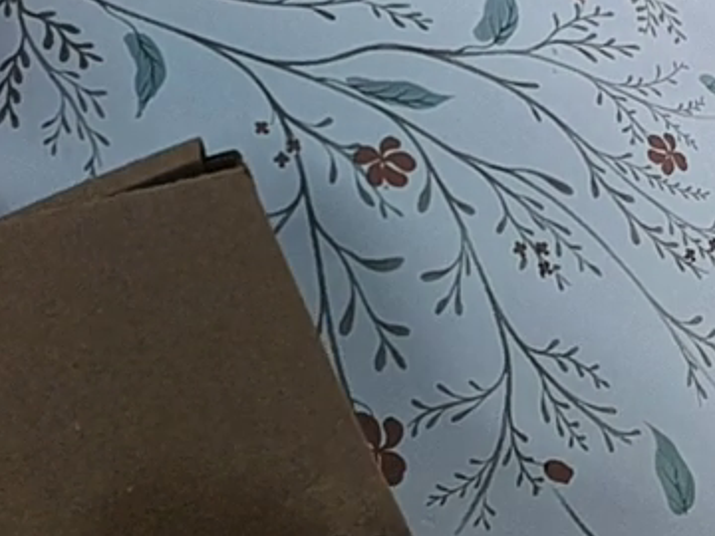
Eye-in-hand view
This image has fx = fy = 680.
**Question:** When you look at this photo, can you tell me which of the two, the point at (68,415) or the point at (710,78), is positioned farther away from the camera that took it?
**Answer:** The point at (710,78).

**Question:** Looking at this photo, what's the depth of the point at (130,310) in inches? No need to be exact.
**Answer:** 4 inches.

**Question:** What's the range from the camera to the point at (378,374) in inches? No need to be exact.
**Answer:** 6 inches.

